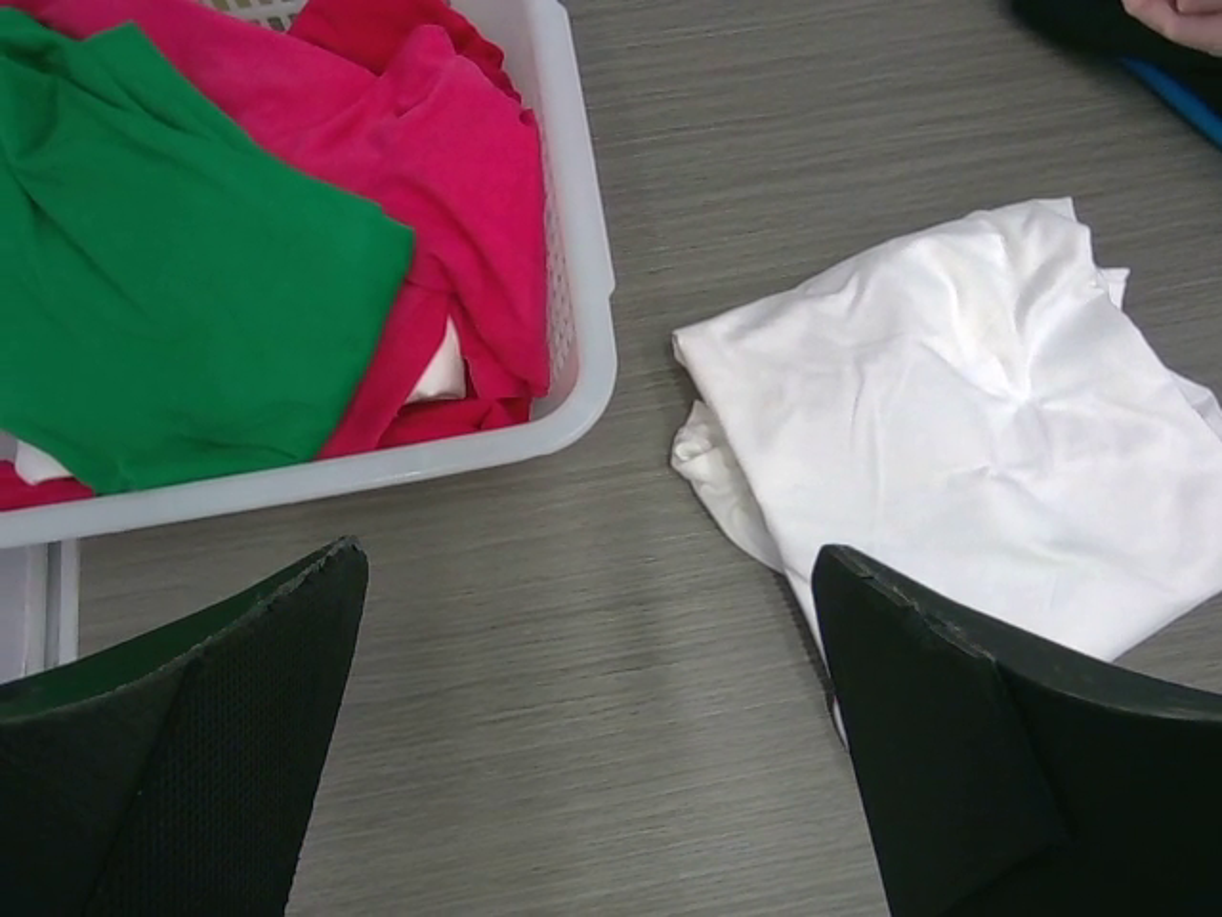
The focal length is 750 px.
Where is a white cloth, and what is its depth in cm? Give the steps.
Location: (951, 409)
Edges: (753, 554), (1176, 376)
Apparent size = √((1176 - 753)² + (554 - 376)²) = 459 px
Real size ≈ 21.5 cm
Distance from the camera = focal length × real size / apparent size = 750 × 21.5 / 459 = 35.1 cm
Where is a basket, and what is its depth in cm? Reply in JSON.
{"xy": [531, 33], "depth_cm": 33.0}
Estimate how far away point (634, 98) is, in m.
0.440
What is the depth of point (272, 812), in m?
0.105
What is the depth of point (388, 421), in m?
0.330
